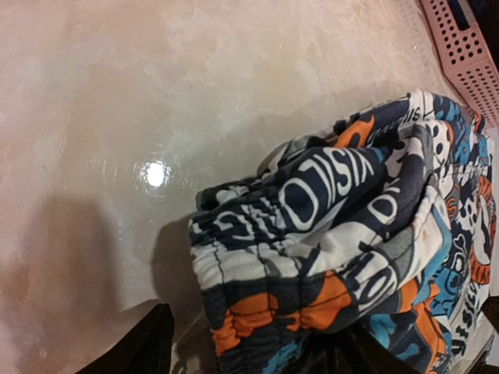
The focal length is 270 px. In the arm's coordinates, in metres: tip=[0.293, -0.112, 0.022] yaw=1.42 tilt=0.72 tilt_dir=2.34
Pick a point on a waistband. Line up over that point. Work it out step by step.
Waistband: pixel (249, 305)
Spot straight below the gripper: (248, 320)
Offset right in the image ~ -0.014 m
Offset up in the image ~ 0.017 m
Image right, in the arm's axes = (cos(yaw), sin(yaw)) = (cos(1.42), sin(1.42)) = (0.150, 0.989)
Image up, in the arm's axes = (-sin(yaw), cos(yaw)) = (-0.989, 0.150)
Move = offset right * image right + offset up * image up = -0.014 * (0.150, 0.989) + 0.017 * (-0.989, 0.150) = (-0.019, -0.011) m
Goal = tip + move = (0.293, -0.112) + (-0.019, -0.011) = (0.274, -0.123) m
Length of the move = sqrt((-0.019)**2 + (-0.011)**2) = 0.022 m
Lined up to begin with (within 0.02 m)? 0.022 >= 0.02, so no
